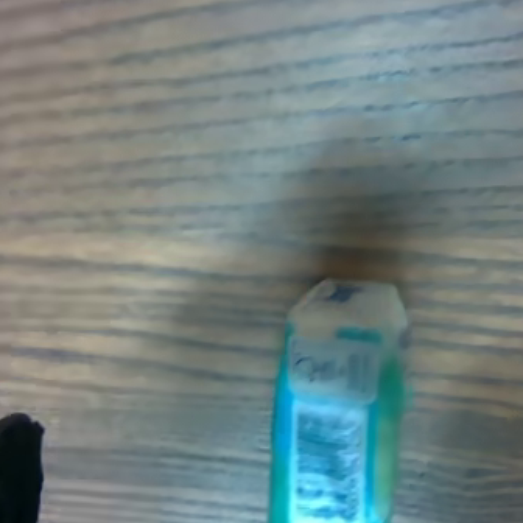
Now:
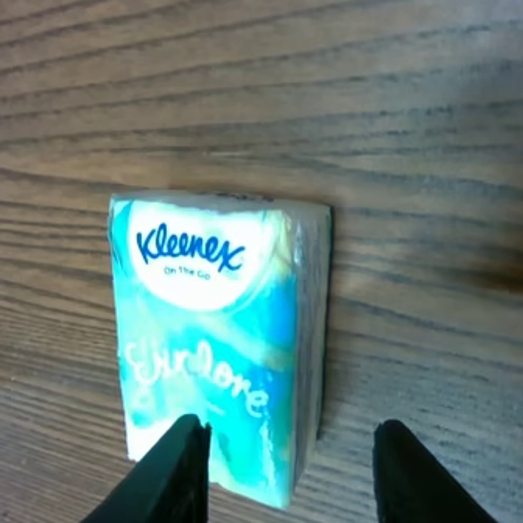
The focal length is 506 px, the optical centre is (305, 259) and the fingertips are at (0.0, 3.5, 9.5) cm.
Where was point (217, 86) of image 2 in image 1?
[189, 174]
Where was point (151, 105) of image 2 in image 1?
[122, 187]
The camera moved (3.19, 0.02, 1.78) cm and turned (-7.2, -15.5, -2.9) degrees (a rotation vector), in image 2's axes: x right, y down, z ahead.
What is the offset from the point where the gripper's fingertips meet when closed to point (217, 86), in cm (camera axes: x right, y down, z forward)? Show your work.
Match in image 1: (189, 174)
Lens distortion: small
With the camera's turn undone = (189, 174) rotated by (7.2, 15.5, 2.9) degrees = (333, 107)
Parallax in x = 333 - 217 = 116 px
Pixels from centre = 333 - 305 = 28 px
Depth = (focal length · move right - pixels from centre · move ahead) / parallax = (506 · 3.19 - 28 · 1.78) / 116 = (1614.14 - 49.84) / 116 = 1564.3 / 116 = 13.5 cm
Right of the camera = (x - centre x) · depth / focal length = (217 - 305) · 13.5 / 506 = -2.3 cm
Down from the camera = (y - centre y) · depth / focal length = (86 - 259) · 13.5 / 506 = -4.6 cm
Offset = (right, down, depth) - fingertips = (-2.3, -4.6, 13.5) - (0.0, 3.5, 9.5) = (-2.3, -8.1, 4.0) cm
Between the fingers? no
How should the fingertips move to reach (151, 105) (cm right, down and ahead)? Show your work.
Match in image 1: (122, 187)
Lens distortion: small
With the camera's turn undone = (122, 187) rotated by (7.2, 15.5, 2.9) degrees = (269, 121)
Parallax in x = 269 - 151 = 118 px
Pixels from centre = 269 - 305 = -36 px
Depth = (focal length · move right - pixels from centre · move ahead) / parallax = (506 · 3.19 - (-36) · 1.78) / 118 = (1614.14 - (-64.08)) / 118 = 1678.22 / 118 = 14.2 cm
Right of the camera = (x - centre x) · depth / focal length = (151 - 305) · 14.2 / 506 = -4.3 cm
Down from the camera = (y - centre y) · depth / focal length = (105 - 259) · 14.2 / 506 = -4.3 cm
Offset = (right, down, depth) - fingertips = (-4.3, -4.3, 14.2) - (0.0, 3.5, 9.5) = (-4.3, -7.8, 4.7) cm
Between the fingers? no
